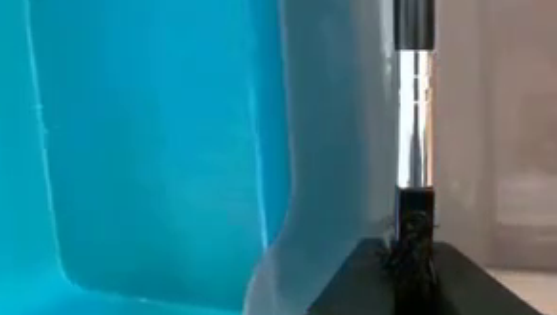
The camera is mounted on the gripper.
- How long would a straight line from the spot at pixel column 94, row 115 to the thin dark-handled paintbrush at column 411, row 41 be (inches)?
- 9.0 inches or so.
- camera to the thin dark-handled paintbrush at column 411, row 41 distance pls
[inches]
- Depth: 3.6 inches.
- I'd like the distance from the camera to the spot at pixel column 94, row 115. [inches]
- I'd say 11.6 inches.
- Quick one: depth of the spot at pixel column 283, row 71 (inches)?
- Its depth is about 6.7 inches.
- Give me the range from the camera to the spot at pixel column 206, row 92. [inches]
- 10.1 inches.
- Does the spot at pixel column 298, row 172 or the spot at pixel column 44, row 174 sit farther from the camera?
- The spot at pixel column 44, row 174, it's more distant.
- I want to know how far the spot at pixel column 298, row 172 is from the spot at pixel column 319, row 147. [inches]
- My estimate is 0.6 inches.
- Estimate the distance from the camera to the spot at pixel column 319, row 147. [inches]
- It's 7.3 inches away.
